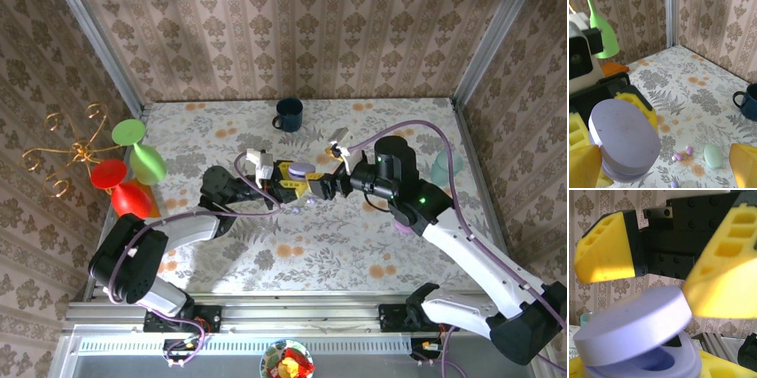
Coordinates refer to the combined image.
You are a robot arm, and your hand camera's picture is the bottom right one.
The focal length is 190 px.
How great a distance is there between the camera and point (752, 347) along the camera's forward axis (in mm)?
404

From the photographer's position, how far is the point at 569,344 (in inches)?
21.52

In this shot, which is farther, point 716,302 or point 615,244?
point 615,244

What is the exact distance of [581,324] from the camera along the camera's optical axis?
0.517m

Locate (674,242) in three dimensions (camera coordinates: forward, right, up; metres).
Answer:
(0.164, 0.009, 0.035)

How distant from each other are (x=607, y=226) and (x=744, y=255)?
10.7cm

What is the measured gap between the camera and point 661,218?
0.170 meters

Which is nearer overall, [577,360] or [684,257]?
[577,360]

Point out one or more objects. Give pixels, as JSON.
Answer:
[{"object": "lilac oval charging case", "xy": [639, 365]}]

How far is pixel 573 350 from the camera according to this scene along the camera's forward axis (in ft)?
1.708

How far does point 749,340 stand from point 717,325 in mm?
332

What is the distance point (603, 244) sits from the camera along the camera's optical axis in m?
0.139

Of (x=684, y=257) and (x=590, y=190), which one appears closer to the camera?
(x=684, y=257)

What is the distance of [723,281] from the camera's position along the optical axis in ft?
0.252

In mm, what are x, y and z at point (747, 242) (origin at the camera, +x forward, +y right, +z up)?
(85, 36, 18)

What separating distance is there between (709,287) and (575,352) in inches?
21.73

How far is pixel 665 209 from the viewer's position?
0.534ft

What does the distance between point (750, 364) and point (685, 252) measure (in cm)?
34.3
